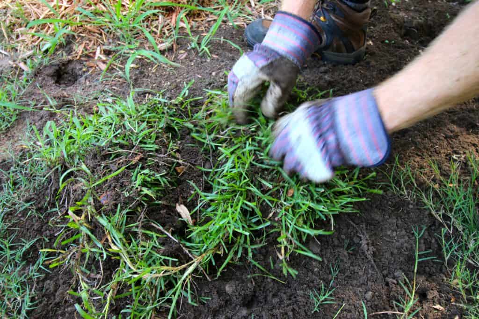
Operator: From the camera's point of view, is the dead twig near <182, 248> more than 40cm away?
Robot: yes
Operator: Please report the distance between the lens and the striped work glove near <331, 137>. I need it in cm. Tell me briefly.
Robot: It's 63.3cm away.
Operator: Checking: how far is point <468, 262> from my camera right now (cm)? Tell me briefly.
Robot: Maybe 71.5cm.
